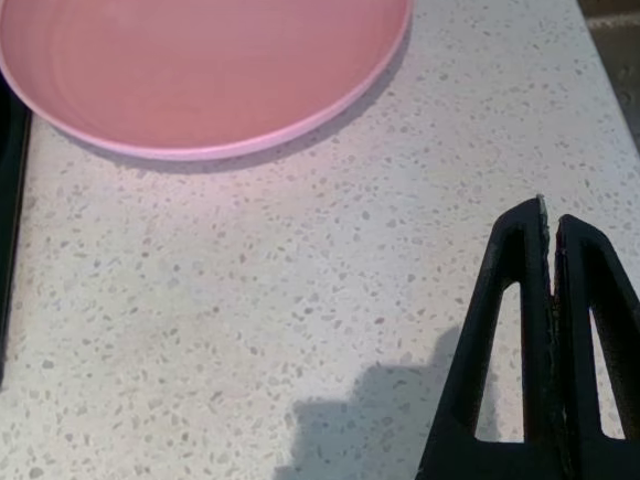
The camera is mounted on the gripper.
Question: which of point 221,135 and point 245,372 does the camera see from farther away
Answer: point 221,135

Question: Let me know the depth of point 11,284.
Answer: about 12.5 in

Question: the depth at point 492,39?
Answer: about 13.9 in

